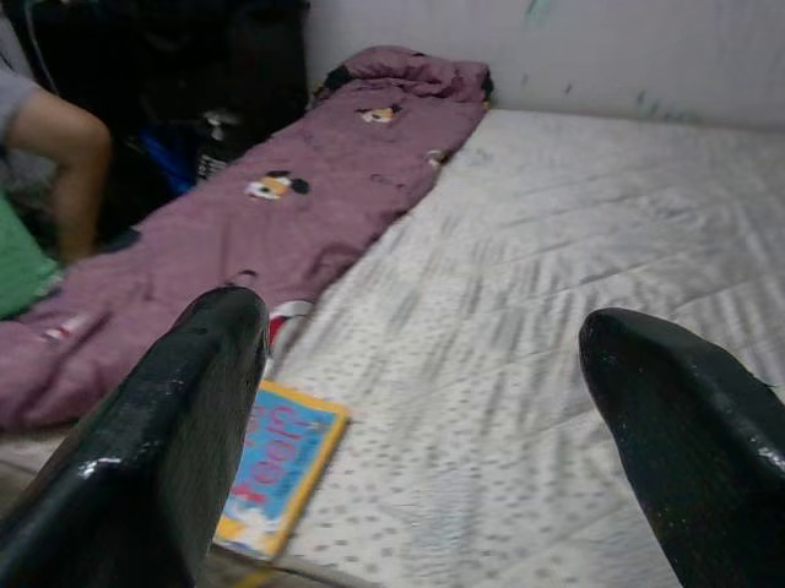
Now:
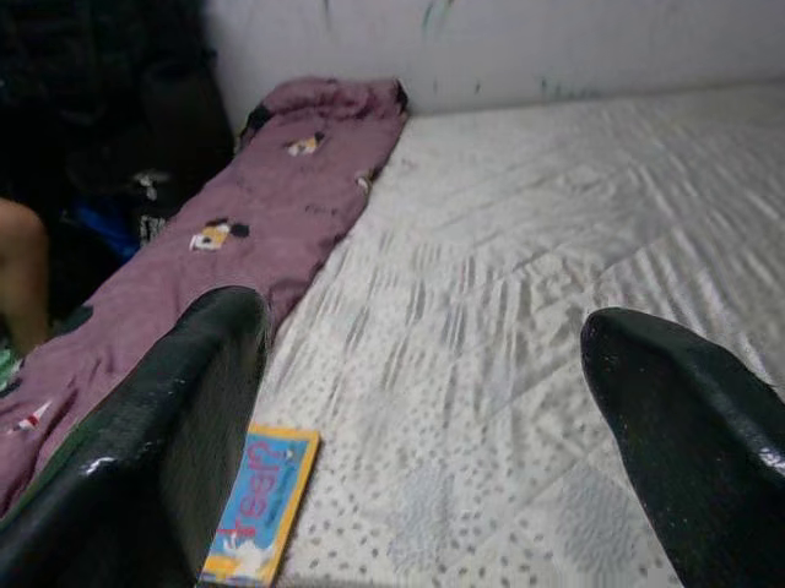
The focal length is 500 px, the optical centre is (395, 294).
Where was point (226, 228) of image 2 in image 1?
[286, 181]
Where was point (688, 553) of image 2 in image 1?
on the gripper
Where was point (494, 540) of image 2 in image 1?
[520, 571]
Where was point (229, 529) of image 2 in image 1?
[240, 491]
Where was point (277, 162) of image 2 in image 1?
[349, 126]
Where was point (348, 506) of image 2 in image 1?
[366, 496]
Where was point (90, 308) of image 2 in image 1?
[137, 233]
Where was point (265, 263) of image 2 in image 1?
[321, 224]
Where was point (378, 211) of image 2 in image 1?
[444, 194]
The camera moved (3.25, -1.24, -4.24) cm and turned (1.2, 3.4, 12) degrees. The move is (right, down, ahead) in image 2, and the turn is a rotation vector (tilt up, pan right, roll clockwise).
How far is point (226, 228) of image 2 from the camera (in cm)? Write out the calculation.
Match in image 1: (286, 181)
Lens distortion: small
With the camera's turn undone = (286, 181) rotated by (-1.2, -3.4, -12) degrees = (235, 219)
Disparity in x = 235 - 226 = 9 px, too small to triangulate
Depth: about 100.3 cm
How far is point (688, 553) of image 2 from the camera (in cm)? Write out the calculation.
Match in image 1: it moves with the camera, so can't triangulate
Depth: about 7.0 cm
